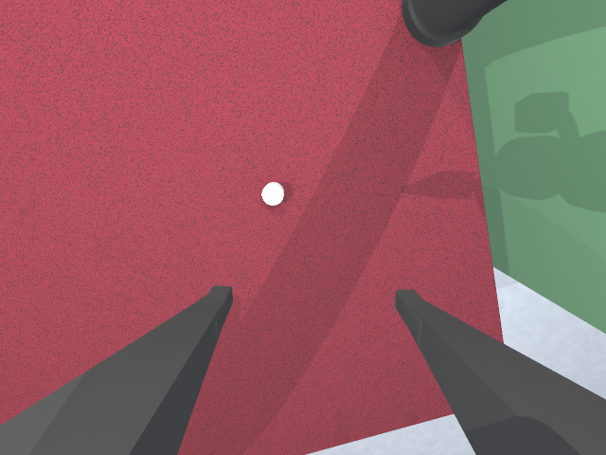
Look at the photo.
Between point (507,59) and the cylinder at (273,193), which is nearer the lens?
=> the cylinder at (273,193)
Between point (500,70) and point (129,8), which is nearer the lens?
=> point (129,8)
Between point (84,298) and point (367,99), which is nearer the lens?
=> point (367,99)
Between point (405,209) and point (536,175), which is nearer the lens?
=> point (405,209)
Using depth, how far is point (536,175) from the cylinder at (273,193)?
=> around 58.4 centimeters
